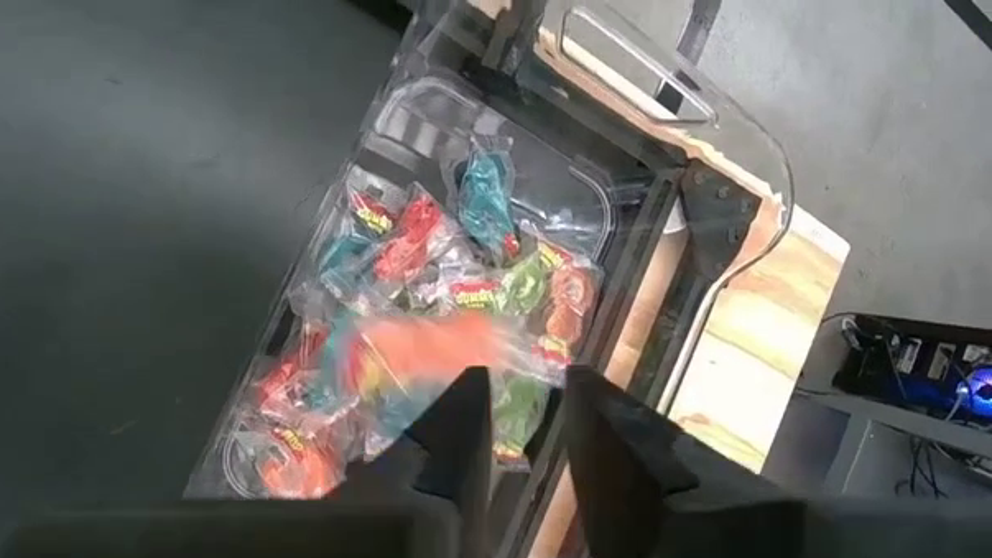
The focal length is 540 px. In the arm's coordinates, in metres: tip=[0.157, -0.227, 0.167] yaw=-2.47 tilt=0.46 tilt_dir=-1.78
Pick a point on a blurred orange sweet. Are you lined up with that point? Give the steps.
Blurred orange sweet: at (431, 358)
Going straight down, the gripper lands at: (384, 318)
Error right in the picture ≈ 0.021 m
Error up in the picture ≈ -0.020 m
Picture right, in the arm's axes = (cos(yaw), sin(yaw)) = (cos(-2.47), sin(-2.47)) = (-0.783, -0.622)
Picture up, in the arm's axes = (-sin(yaw), cos(yaw)) = (0.622, -0.783)
Move = error right * picture right + error up * picture up = 0.021 * (-0.783, -0.622) + (-0.020) * (0.622, -0.783) = (-0.029, 0.003) m
Target = tip + move = (0.157, -0.227) + (-0.029, 0.003) = (0.128, -0.224) m
Distance to move = sqrt((-0.029)^2 + 0.003^2) = 0.029 m
Lined up (within 0.02 m)? 0.029 >= 0.02, so no
